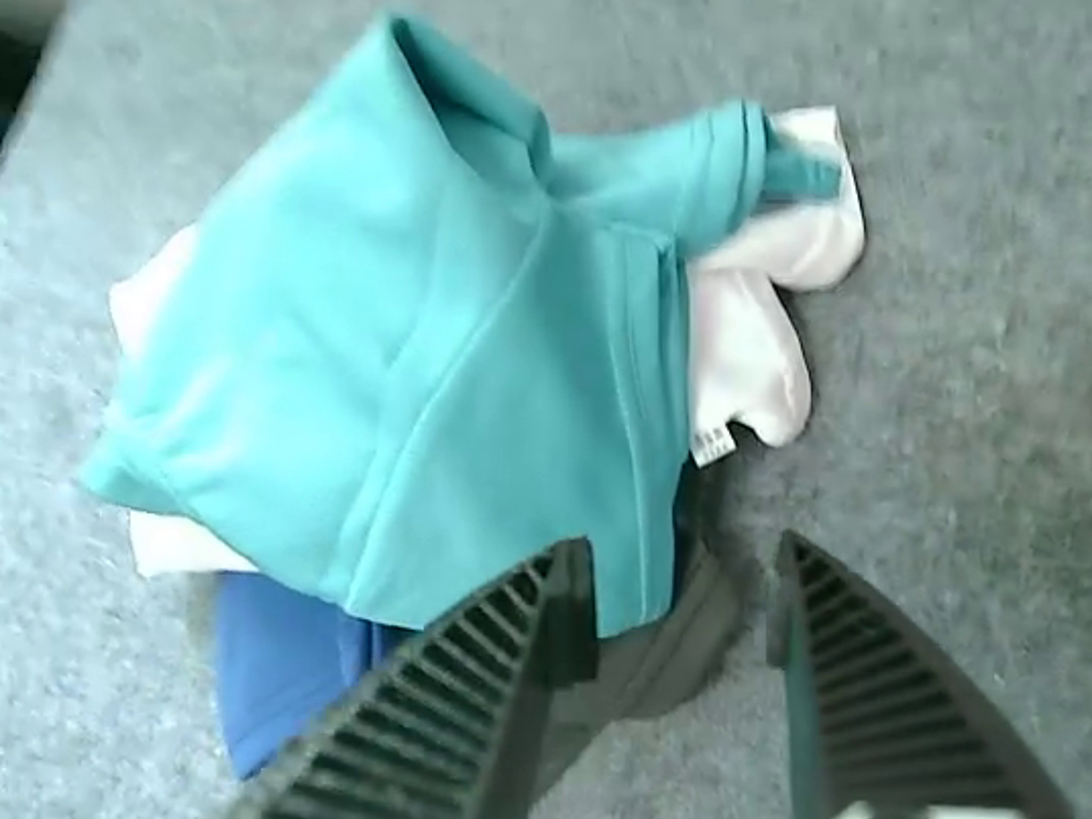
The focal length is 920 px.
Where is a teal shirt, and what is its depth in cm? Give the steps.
Position in the image: (410, 373)
Edges: (346, 610), (544, 119)
Size in the image = sqrt((544 - 346)^2 + (610 - 119)^2) = 529 px
True size ≈ 13.4 cm
Depth = focal length * true size / size in the image = 920 * 13.4 / 529 = 23.3 cm
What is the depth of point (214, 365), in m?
0.236
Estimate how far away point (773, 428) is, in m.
0.274
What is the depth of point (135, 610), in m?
0.322
